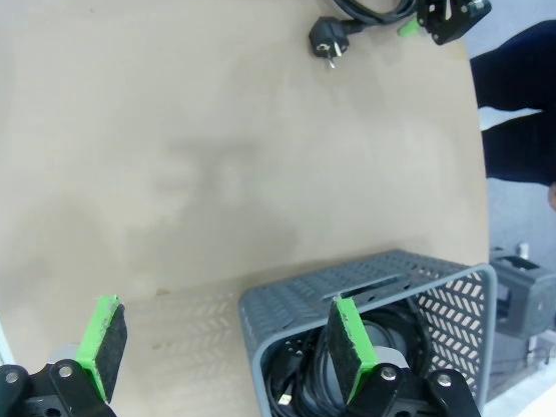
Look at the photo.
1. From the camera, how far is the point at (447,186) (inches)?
15.9 inches.
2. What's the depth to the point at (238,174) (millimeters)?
339 millimeters.
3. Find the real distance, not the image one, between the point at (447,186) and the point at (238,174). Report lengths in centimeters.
24.8 centimeters.
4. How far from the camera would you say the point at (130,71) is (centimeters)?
30.3 centimeters.
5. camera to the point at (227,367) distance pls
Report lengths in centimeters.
35.6 centimeters.
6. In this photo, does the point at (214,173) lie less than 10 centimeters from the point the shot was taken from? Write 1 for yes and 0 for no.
0
